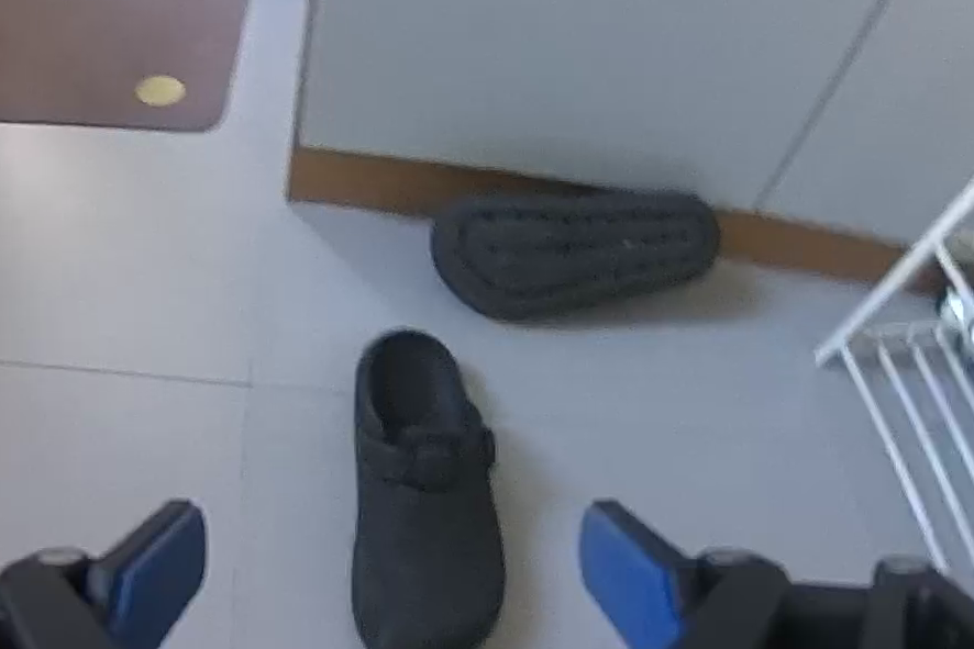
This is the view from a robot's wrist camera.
distance camera to the overturned slipper at pixel <575, 255>: 75.9 cm
the overturned slipper at pixel <575, 255> physical width: 12.4 cm
